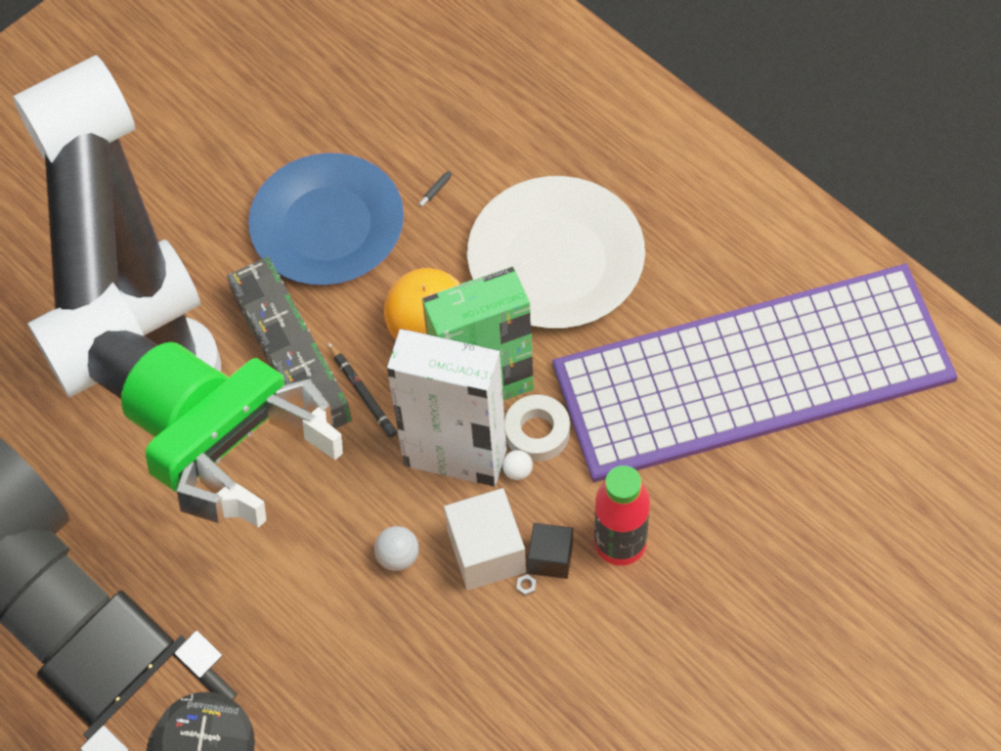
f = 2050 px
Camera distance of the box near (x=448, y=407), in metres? ~1.78 meters
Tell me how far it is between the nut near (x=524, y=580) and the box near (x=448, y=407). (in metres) ~0.19 meters
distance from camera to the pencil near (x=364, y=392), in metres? ~1.94 meters
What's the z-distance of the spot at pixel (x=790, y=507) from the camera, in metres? ~1.88 meters
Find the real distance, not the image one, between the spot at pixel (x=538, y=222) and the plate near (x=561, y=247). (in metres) ~0.04 meters
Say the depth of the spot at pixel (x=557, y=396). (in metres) ~1.94 meters
